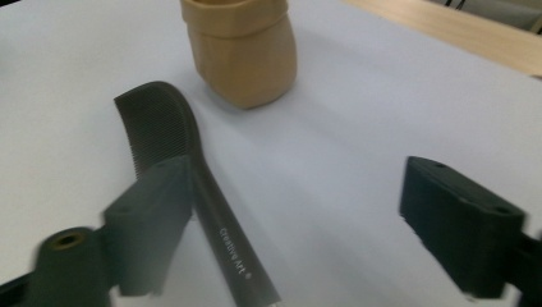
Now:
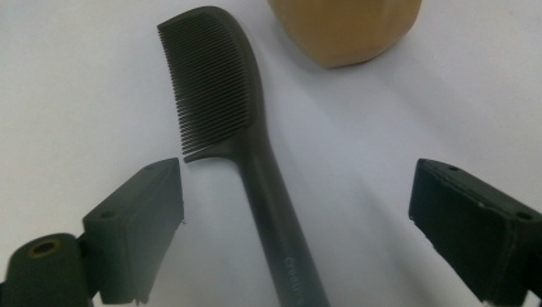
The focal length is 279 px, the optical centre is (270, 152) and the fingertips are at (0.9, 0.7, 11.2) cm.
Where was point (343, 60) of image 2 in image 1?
[254, 101]
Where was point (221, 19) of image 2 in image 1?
[165, 88]
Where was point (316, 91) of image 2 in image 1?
[240, 126]
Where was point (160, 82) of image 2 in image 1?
[116, 136]
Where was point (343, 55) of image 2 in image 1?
[252, 97]
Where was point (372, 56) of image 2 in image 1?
[274, 97]
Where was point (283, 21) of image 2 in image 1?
[209, 82]
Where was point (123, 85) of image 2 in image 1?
[84, 143]
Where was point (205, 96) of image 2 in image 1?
[153, 139]
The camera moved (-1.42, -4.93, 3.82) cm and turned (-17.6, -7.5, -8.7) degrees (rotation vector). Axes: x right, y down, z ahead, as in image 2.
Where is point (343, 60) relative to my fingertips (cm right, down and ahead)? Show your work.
Same point in image 1: (254, 101)
Lens distortion: small
Without the rotation = (254, 101) rotated by (17.6, 7.5, 8.7) degrees = (307, 5)
Disparity in y = 5 - 60 = -55 px
Pixels from centre = 5 - 152 = -147 px
Depth = (focal length * move down - pixels from centre * move ahead) / disparity = (279 * (-4.93) - (-147) * 3.82) / (-55) = (-1375.47 - (-561.54)) / (-55) = -813.93 / (-55) = 14.8 cm
Right of the camera = (x - centre x) * depth / focal length = (343 - 270) * 14.8 / 279 = 3.9 cm
Down from the camera = (y - centre y) * depth / focal length = (60 - 152) * 14.8 / 279 = -4.9 cm
From the fingertips = (right, down, depth) - fingertips = (3.9, -4.9, 14.8) - (0.9, 0.7, 11.2) = (3.0, -5.6, 3.6) cm
Between the fingers? no
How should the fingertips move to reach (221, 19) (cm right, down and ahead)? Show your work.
Same point in image 1: (165, 88)
Lens distortion: small
Without the rotation = (165, 88) rotated by (17.6, 7.5, 8.7) degrees = (212, -22)
Disparity in y = -22 - 19 = -41 px
Pixels from centre = -22 - 152 = -174 px
Depth = (focal length * move down - pixels from centre * move ahead) / disparity = (279 * (-4.93) - (-174) * 3.82) / (-41) = (-1375.47 - (-664.68)) / (-41) = -710.79 / (-41) = 17.3 cm
Right of the camera = (x - centre x) * depth / focal length = (221 - 270) * 17.3 / 279 = -3.0 cm
Down from the camera = (y - centre y) * depth / focal length = (19 - 152) * 17.3 / 279 = -8.2 cm
From the fingertips = (right, down, depth) - fingertips = (-3.0, -8.2, 17.3) - (0.9, 0.7, 11.2) = (-3.9, -8.9, 6.1) cm
Between the fingers? no
